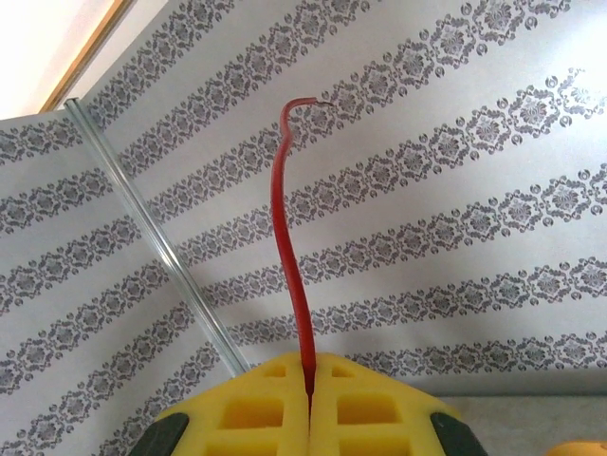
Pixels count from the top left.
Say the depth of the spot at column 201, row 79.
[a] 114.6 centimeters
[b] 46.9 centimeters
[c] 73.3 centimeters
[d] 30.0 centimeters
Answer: c
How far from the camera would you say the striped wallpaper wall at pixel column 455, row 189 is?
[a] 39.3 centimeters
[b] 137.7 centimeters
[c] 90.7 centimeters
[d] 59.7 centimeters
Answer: d
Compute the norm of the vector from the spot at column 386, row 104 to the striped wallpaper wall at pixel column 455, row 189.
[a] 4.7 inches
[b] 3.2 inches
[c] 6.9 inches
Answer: c
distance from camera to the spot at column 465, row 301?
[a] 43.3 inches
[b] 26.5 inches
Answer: b
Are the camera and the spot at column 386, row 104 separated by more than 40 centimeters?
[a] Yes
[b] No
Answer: a
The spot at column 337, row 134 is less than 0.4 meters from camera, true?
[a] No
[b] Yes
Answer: a
